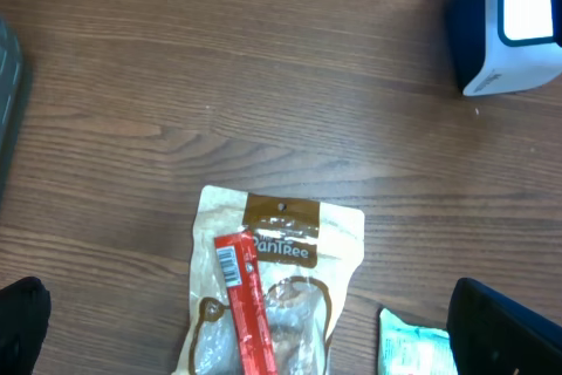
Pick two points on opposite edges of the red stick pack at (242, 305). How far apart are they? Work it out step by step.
Actual span: about 2.6 cm
Edge pixels: (232, 308), (263, 302)
Span in the image = sqrt((263 - 232)^2 + (308 - 302)^2) = 32 px
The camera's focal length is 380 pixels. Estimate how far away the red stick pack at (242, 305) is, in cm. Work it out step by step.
Depth = focal length * actual span / span in the image = 380 * 2.6 / 32 = 30.9 cm
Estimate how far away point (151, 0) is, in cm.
40.0
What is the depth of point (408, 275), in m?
0.35
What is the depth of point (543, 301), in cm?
35.3
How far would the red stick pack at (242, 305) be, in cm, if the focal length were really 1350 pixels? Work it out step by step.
Depth = focal length * actual span / span in the image = 1350 * 2.6 / 32 = 109.7 cm
